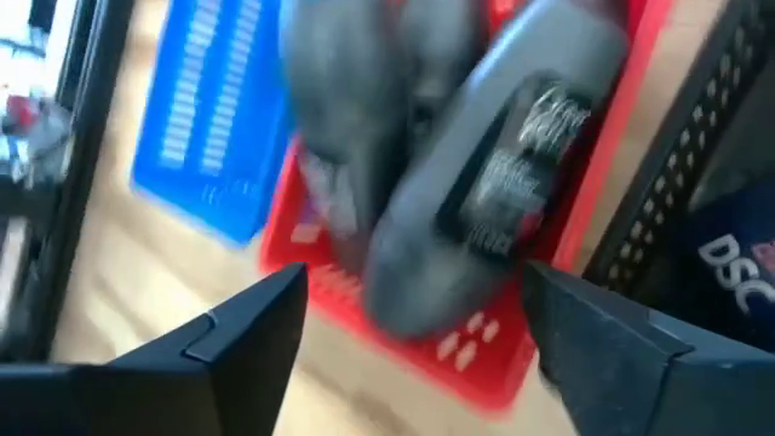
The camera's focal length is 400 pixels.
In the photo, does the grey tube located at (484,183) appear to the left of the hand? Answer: no
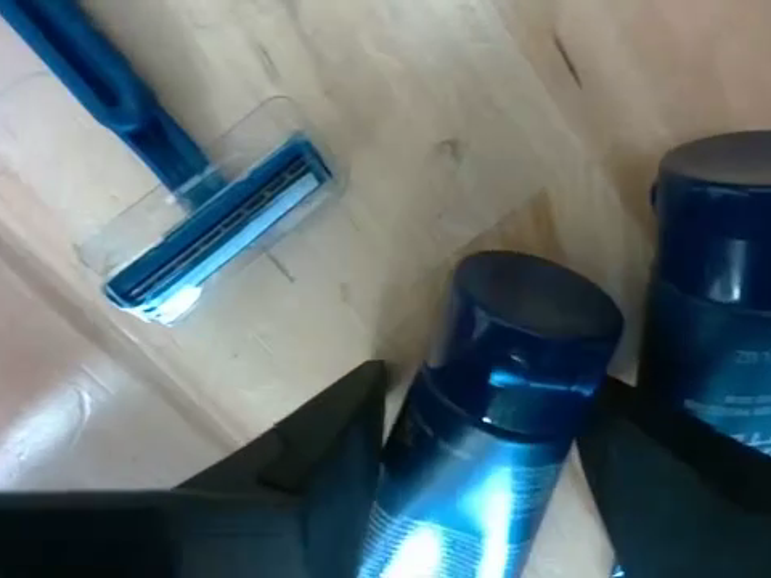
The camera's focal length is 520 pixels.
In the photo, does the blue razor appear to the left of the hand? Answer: yes
